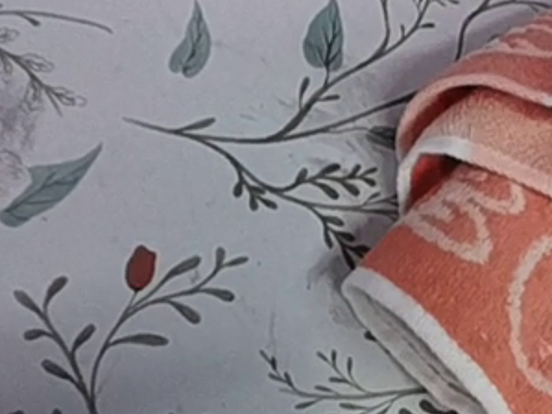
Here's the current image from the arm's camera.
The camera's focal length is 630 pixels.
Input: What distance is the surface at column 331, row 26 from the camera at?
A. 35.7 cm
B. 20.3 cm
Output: B
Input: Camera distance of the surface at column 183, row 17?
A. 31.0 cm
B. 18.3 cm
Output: B
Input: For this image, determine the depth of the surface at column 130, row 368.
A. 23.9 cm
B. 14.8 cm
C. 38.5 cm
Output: B
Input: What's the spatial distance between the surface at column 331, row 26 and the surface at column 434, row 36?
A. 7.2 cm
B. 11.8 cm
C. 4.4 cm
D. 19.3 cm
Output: C
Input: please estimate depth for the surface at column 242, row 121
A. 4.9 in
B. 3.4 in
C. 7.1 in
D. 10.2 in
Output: C
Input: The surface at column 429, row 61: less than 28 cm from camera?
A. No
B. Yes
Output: B
